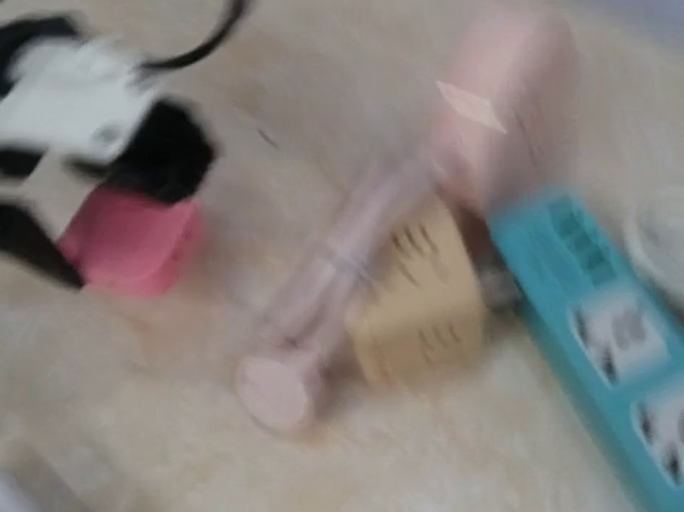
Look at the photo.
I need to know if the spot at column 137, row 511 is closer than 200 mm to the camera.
no
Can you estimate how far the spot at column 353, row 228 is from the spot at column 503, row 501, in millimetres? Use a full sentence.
Taking depth into account, the spot at column 503, row 501 and the spot at column 353, row 228 are 134 mm apart.
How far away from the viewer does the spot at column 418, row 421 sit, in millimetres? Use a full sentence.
As far as I can tell, the spot at column 418, row 421 is 332 mm from the camera.
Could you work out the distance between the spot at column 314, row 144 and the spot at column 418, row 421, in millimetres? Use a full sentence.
In the real scene, the spot at column 314, row 144 and the spot at column 418, row 421 are separated by 184 mm, point to point.
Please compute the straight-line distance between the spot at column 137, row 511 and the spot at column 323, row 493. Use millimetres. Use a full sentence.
Measured point to point, the spot at column 137, row 511 and the spot at column 323, row 493 are 88 mm apart.
